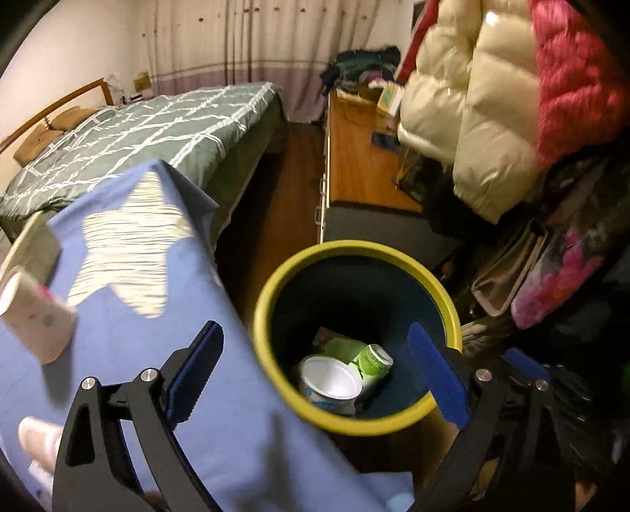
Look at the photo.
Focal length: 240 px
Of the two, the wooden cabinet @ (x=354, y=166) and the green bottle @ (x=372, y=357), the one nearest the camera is the green bottle.
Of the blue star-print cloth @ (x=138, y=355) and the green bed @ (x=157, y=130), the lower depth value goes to the blue star-print cloth.
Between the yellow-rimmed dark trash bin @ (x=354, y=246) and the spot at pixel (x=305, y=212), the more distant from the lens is the spot at pixel (x=305, y=212).
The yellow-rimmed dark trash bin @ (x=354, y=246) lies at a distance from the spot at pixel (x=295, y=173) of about 164.4 centimeters.
